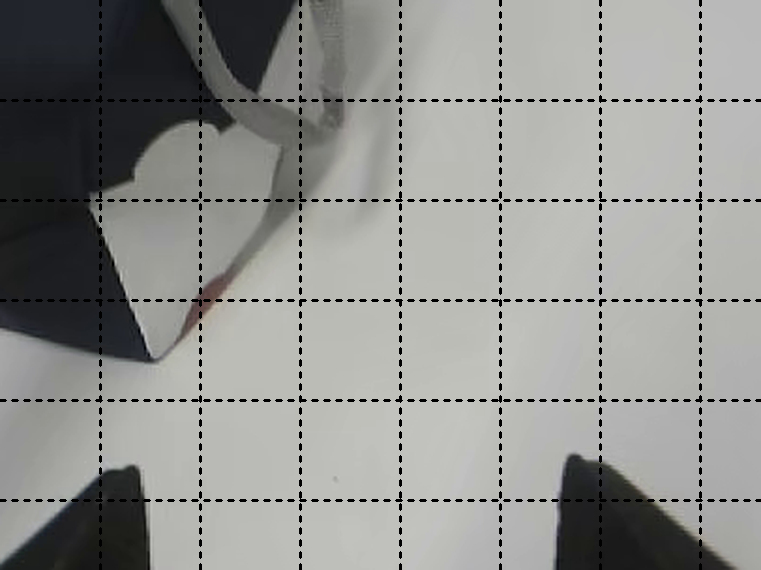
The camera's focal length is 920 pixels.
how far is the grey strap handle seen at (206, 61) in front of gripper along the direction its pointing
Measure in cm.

25.2 centimeters

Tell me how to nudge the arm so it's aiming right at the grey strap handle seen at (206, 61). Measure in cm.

left by 4.7 centimeters, up by 2.6 centimeters

